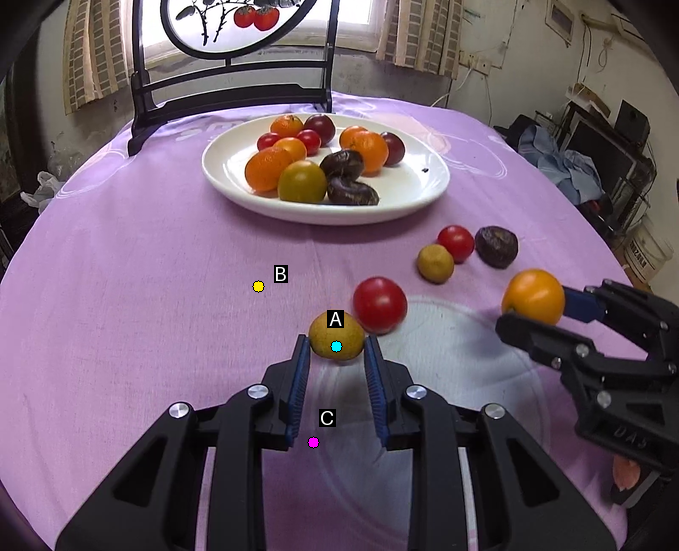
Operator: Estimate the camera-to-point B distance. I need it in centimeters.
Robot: roughly 16.4 cm
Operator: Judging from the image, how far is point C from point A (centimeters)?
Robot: roughly 5.1 cm
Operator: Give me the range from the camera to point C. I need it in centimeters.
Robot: roughly 10.9 cm
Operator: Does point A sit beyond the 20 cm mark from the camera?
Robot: no
